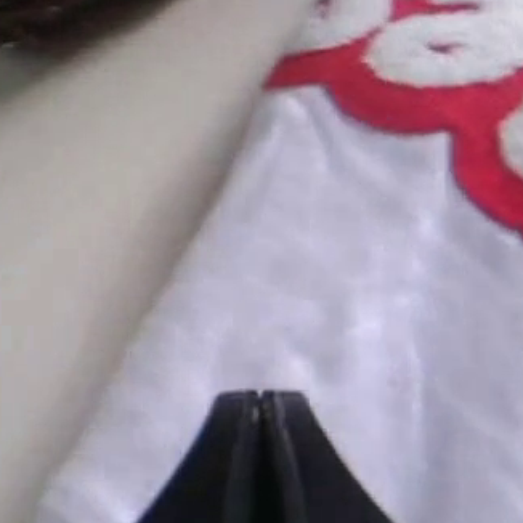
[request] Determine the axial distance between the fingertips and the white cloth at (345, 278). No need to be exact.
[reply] Around 0.07m forward.
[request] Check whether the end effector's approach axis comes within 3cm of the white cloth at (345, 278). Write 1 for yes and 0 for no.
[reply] 1
